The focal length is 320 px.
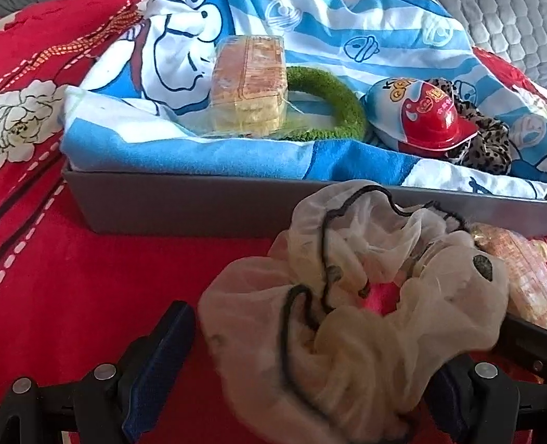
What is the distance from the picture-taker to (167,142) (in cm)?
10.3

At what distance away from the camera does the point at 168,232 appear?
0.134 m

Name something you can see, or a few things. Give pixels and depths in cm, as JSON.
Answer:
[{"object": "cream sheer scrunchie", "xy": [356, 331], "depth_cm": 8.0}]

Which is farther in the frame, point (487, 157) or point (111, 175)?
point (487, 157)

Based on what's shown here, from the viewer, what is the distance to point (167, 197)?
0.383 ft

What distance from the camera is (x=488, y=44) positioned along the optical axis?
1.660 feet

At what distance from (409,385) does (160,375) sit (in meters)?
0.069

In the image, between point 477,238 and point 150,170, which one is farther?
point 477,238

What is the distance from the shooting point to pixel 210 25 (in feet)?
0.768

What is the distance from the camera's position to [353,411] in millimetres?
70

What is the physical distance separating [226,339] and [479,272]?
0.263 ft

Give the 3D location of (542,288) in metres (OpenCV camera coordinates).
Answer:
(0.125, 0.032, 0.109)

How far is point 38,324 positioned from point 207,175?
9.3 cm

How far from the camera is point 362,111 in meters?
0.182

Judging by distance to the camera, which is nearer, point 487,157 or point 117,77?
point 117,77

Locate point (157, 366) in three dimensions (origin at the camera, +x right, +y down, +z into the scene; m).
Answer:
(-0.034, 0.041, 0.081)

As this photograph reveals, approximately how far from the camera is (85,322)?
0.107m

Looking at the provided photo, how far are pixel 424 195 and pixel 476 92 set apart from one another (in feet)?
0.632
